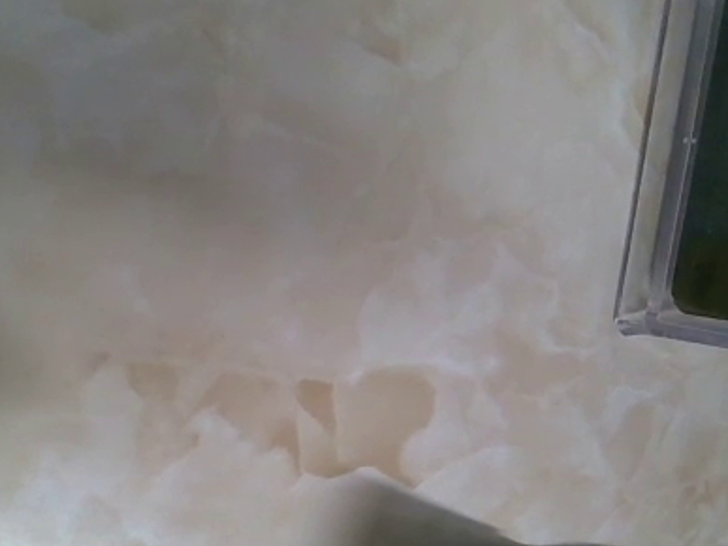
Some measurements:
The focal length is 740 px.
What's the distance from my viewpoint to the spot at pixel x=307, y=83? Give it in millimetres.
137 mm
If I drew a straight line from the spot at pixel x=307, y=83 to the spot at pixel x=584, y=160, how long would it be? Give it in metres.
0.08 m
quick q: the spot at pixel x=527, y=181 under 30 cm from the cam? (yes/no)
Yes
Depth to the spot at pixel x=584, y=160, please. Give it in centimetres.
19 cm
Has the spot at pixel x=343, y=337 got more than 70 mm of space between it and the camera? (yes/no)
Yes
